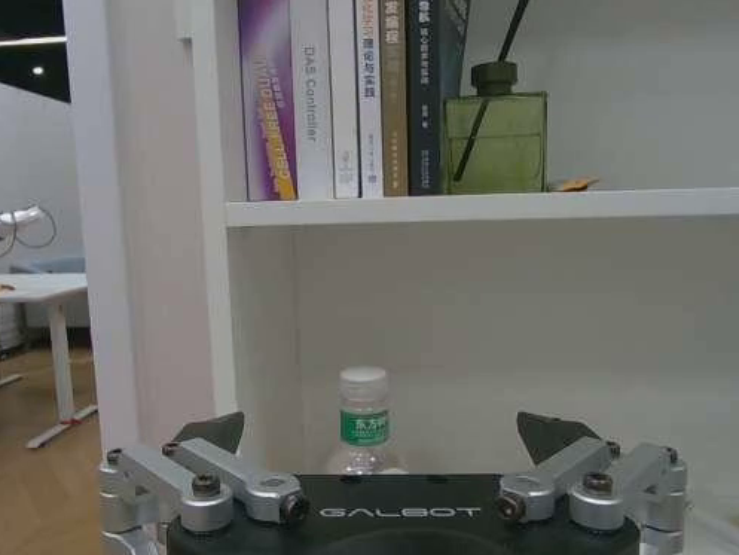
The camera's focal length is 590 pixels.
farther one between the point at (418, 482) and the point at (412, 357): point at (412, 357)
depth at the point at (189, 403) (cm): 71.2
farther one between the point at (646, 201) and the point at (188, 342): point at (188, 342)
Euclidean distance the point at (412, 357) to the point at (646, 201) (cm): 33.4
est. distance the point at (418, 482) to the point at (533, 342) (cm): 52.1
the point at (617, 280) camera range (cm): 64.8
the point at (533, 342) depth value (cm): 66.3
